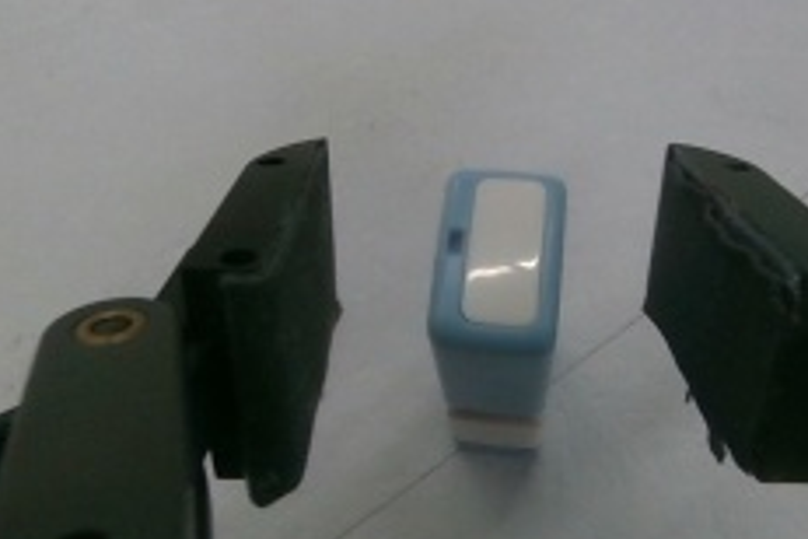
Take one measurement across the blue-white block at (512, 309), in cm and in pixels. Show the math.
True size ~ 1.4 cm
Opposite edges: (431, 303), (556, 313)
Size in pixels = sqrt((556 - 431)**2 + (313 - 303)**2) = 125 px
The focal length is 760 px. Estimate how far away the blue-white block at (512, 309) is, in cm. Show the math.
Distance from the camera = focal length * true size / size in pixels = 760 * 1.4 / 125 = 8.5 cm
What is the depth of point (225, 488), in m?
0.14
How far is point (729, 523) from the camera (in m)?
0.13
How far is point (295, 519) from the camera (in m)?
0.13
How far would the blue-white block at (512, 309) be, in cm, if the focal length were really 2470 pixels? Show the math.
Distance from the camera = focal length * true size / size in pixels = 2470 * 1.4 / 125 = 27.7 cm
